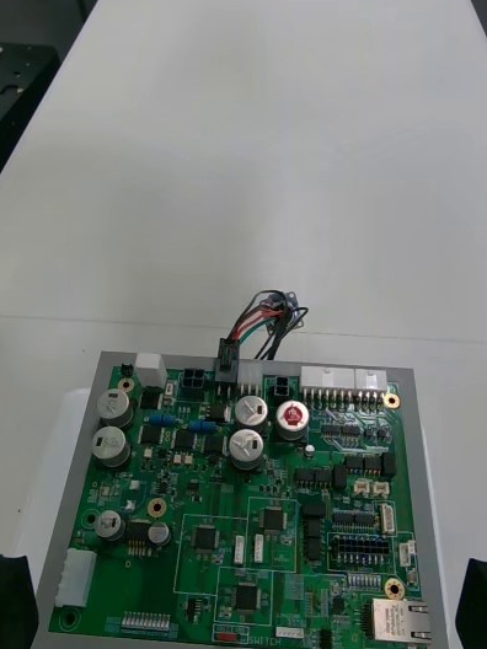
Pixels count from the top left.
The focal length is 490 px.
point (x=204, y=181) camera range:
623mm
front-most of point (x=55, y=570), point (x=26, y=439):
point (x=55, y=570)
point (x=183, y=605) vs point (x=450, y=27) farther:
point (x=450, y=27)
